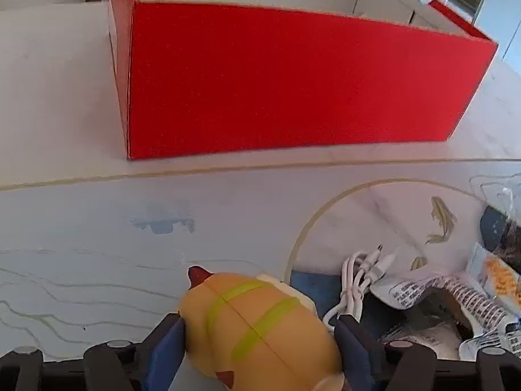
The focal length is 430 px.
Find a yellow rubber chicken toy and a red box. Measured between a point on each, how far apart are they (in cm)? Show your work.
Yellow rubber chicken toy: pixel (253, 336), depth ≈ 12.9 cm
Red box: pixel (246, 40), depth ≈ 22.0 cm
Difference in the image plane ≈ 13.5 cm
Depth difference = 22.0 - 12.9 = 9.1 cm
Total distance = sqrt(difference in the image plane^2 + depth difference^2) = sqrt(13.5^2 + 9.1^2) = 16.3 cm
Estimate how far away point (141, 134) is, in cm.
25.0
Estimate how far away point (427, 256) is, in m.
0.26
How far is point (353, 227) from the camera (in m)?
0.26
